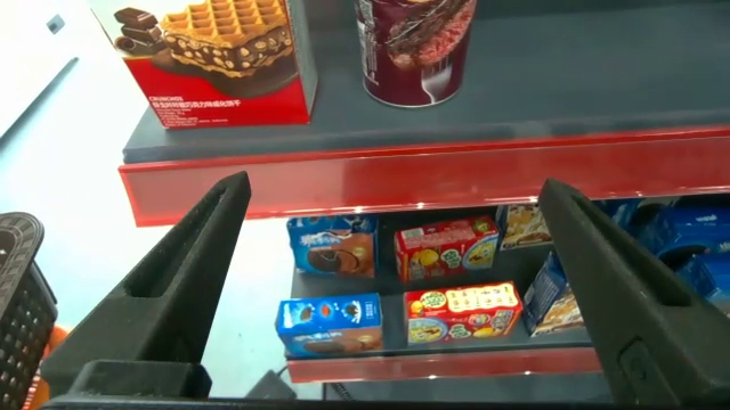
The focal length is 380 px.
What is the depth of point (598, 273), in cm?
9.3
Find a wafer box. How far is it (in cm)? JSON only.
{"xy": [217, 52], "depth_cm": 18.3}
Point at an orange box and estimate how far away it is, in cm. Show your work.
Location: (452, 313)
Endpoints: (407, 318), (521, 307)
Apparent span = √((521 − 407)² + (318 − 307)²) = 115 px
True span ≈ 14.4 cm
Depth = focal length × true span / apparent span = 380 × 14.4 / 115 = 47.6 cm
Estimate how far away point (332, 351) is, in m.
0.50
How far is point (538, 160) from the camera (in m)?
0.21
